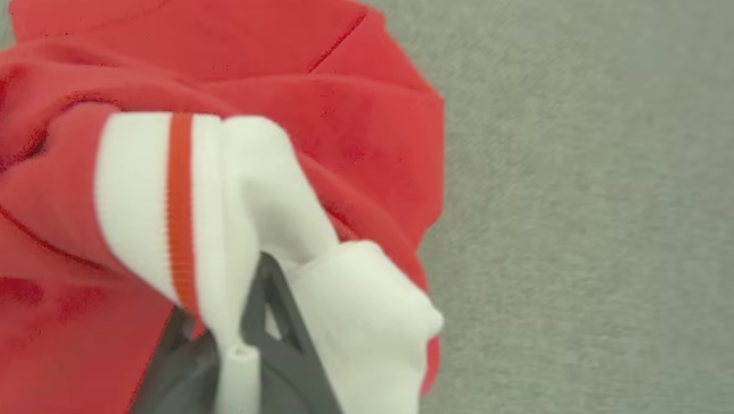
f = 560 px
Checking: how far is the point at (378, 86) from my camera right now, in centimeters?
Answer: 17.7 cm
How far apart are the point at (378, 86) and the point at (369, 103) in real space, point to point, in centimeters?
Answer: 0.6 cm
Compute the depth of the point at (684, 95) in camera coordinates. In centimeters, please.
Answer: 23.8 cm
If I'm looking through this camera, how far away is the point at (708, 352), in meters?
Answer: 0.214 m
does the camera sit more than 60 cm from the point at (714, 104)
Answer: No
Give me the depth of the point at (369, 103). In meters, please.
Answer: 0.175 m
